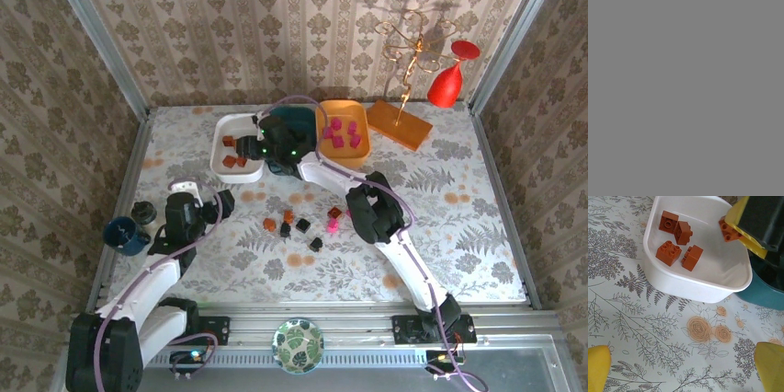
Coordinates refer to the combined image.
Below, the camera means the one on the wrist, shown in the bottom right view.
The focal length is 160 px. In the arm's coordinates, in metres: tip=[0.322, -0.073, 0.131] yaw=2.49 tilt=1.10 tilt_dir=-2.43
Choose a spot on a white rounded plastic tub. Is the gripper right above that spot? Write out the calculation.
White rounded plastic tub: pixel (698, 290)
Going straight down, the gripper lands at: (645, 378)
Offset right in the image ~ 0.052 m
Offset up in the image ~ 0.101 m
Image right, in the arm's axes = (cos(yaw), sin(yaw)) = (cos(2.49), sin(2.49)) = (-0.795, 0.606)
Image up, in the arm's axes = (-sin(yaw), cos(yaw)) = (-0.606, -0.795)
Move = offset right * image right + offset up * image up = 0.052 * (-0.795, 0.606) + 0.101 * (-0.606, -0.795) = (-0.103, -0.049) m
New position = tip + move = (0.322, -0.073) + (-0.103, -0.049) = (0.219, -0.122) m
Distance to move = sqrt((-0.103)**2 + (-0.049)**2) = 0.114 m
Lined up (within 0.02 m)? 0.114 >= 0.02, so no
